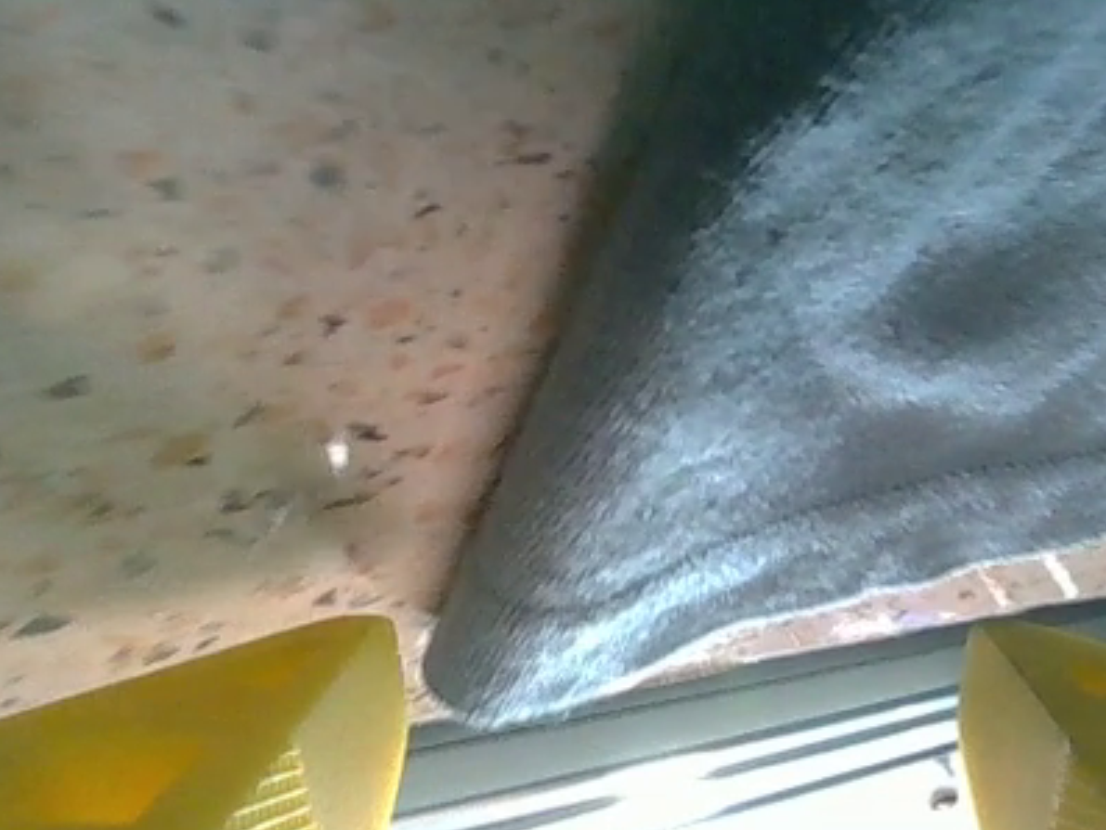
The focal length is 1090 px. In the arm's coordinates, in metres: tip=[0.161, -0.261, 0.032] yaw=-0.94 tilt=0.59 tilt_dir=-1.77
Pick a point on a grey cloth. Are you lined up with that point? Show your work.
Grey cloth: pixel (1101, 129)
Going straight down, the gripper lands at: (632, 563)
Error right in the picture: about 0.044 m
Error up in the picture: about 0.033 m
Picture right, in the arm's axes = (cos(yaw), sin(yaw)) = (cos(-0.94), sin(-0.94)) = (0.590, -0.808)
Picture up, in the arm's axes = (-sin(yaw), cos(yaw)) = (0.808, 0.590)
Move = error right * picture right + error up * picture up = 0.044 * (0.590, -0.808) + 0.033 * (0.808, 0.590) = (0.053, -0.016) m
Goal = tip + move = (0.161, -0.261) + (0.053, -0.016) = (0.214, -0.277) m
Distance to move = sqrt(0.053^2 + (-0.016)^2) = 0.055 m
Lined up (within 0.02 m)? 0.055 >= 0.02, so no
